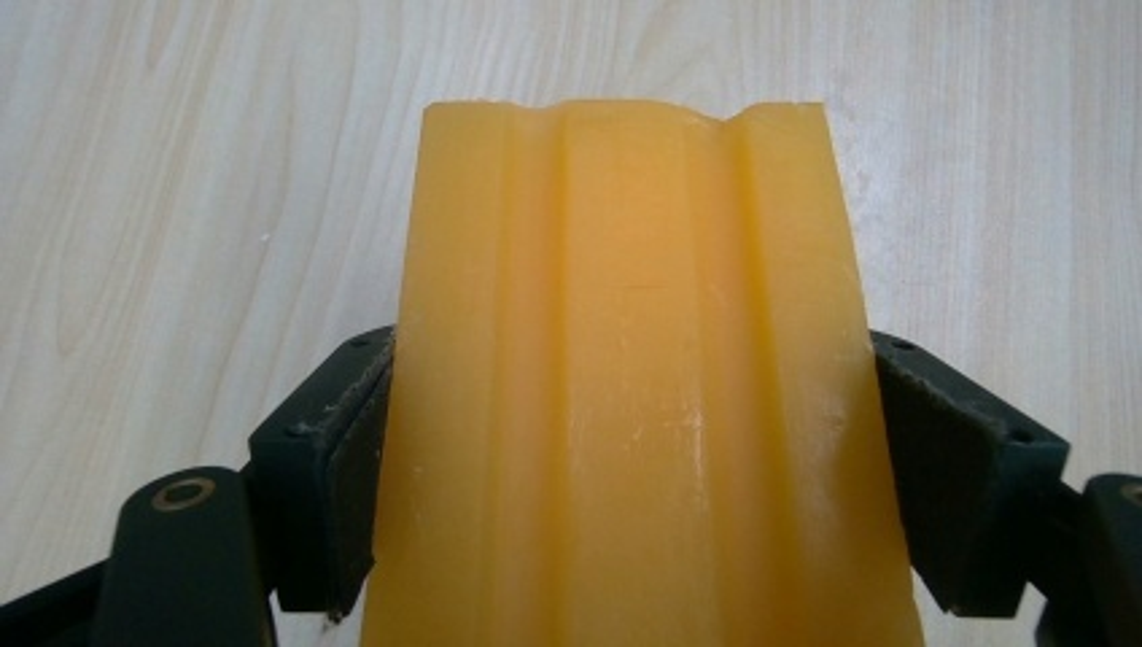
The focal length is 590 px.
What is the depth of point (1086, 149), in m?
0.198
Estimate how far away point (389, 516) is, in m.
0.075
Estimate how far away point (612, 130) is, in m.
0.088
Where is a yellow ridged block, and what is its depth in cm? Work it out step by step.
Pixel: (636, 473)
Edge pixels: (397, 374), (874, 374)
Size in pixels = 874 - 397 = 477 px
Real size: about 6.5 cm
Distance from the camera = focal length * real size / size in pixels = 590 * 6.5 / 477 = 8.0 cm
